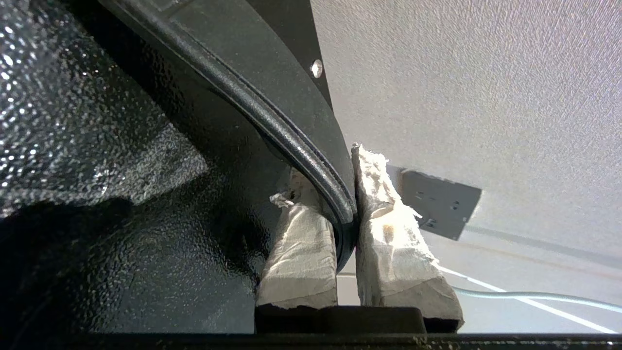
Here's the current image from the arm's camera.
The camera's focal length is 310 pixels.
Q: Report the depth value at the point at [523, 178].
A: 315 mm
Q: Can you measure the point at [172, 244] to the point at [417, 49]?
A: 217 mm
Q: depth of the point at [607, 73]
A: 198 mm
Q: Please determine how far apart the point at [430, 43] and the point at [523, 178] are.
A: 185 mm
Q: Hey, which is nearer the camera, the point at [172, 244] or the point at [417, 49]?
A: The point at [172, 244]
